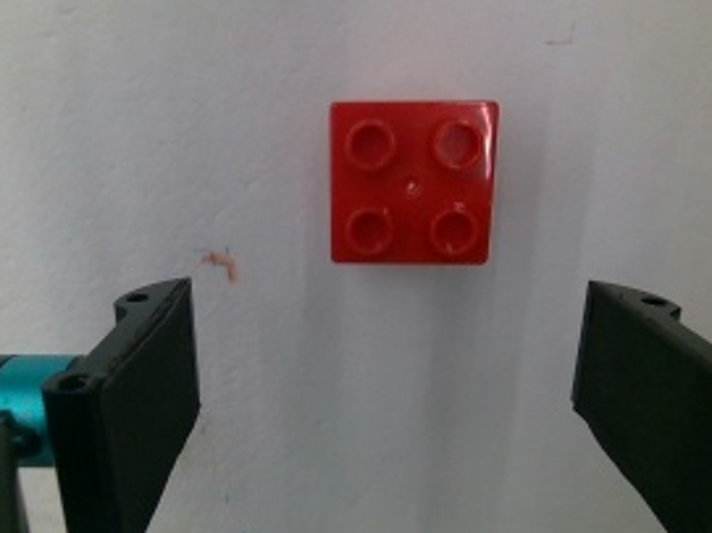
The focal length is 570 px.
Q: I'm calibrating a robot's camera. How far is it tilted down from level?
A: 75 degrees.
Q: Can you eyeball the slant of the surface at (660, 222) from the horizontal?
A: 0 degrees.
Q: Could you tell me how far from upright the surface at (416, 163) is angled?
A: 87 degrees.
